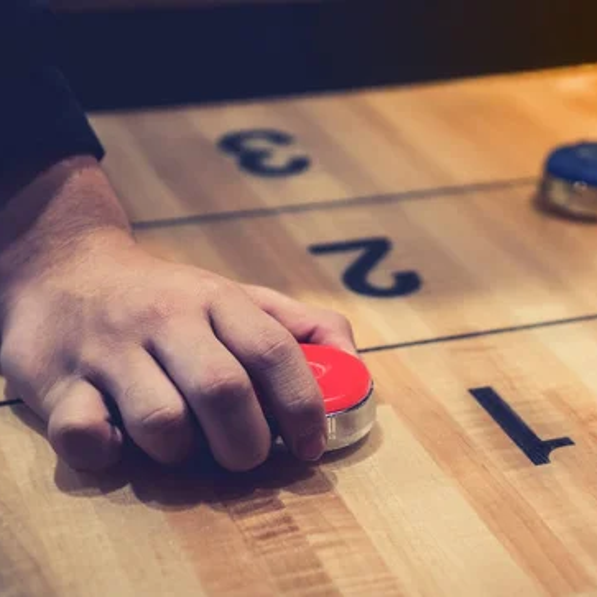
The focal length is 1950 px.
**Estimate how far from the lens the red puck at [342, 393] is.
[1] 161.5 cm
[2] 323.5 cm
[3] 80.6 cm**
3

